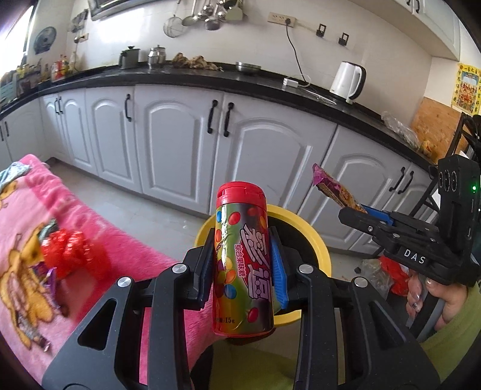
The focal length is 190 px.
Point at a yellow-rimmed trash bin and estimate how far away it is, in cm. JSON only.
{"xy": [316, 240], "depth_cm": 37.7}
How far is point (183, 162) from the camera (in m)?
0.761
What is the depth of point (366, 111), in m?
0.869
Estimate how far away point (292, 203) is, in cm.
77.1
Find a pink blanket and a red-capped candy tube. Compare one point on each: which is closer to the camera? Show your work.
Pink blanket: pixel (99, 228), depth ≈ 23.4 cm
Red-capped candy tube: pixel (242, 258), depth ≈ 9.0 cm
Depths: 9.0 < 23.4
Answer: red-capped candy tube
